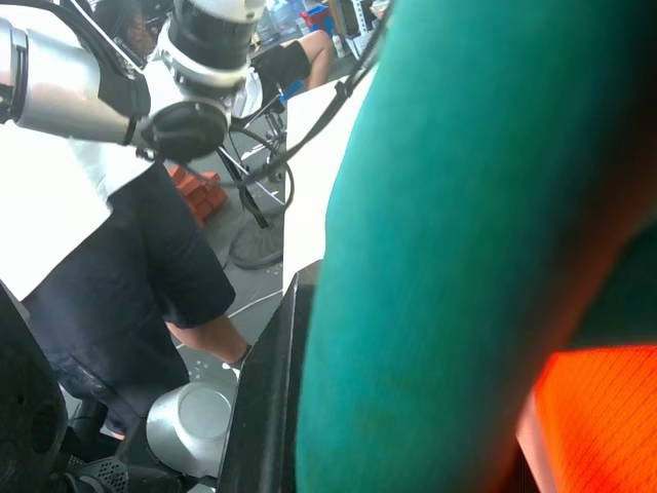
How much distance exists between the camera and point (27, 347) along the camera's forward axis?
0.687ft

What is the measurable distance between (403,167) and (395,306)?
2.1 cm

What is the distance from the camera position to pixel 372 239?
0.063 metres

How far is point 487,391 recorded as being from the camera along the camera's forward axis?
0.201 ft

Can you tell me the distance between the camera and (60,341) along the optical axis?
56.4 centimetres

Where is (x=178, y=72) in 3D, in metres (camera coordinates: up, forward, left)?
(0.123, 0.284, 0.103)

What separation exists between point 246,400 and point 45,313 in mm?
608

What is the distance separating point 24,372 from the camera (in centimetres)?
20.5

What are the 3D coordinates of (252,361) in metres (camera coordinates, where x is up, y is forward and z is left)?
(-0.021, 0.072, 0.013)

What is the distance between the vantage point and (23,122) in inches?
10.40

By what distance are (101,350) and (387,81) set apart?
2.110 ft

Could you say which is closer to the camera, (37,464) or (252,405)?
(252,405)

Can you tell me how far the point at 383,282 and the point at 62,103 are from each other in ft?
0.955

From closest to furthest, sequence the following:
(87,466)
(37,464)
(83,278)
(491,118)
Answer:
(491,118) < (37,464) < (87,466) < (83,278)

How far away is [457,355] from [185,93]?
28.9 cm

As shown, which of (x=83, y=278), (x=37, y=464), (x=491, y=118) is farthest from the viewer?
(x=83, y=278)

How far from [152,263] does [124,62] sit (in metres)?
0.455

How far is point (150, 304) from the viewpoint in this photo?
65.4cm

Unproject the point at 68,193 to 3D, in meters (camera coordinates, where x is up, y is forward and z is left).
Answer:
(0.066, 0.503, 0.320)

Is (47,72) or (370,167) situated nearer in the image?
(370,167)

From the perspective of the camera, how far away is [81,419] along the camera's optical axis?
20.86 inches

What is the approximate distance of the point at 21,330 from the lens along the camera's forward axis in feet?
0.678
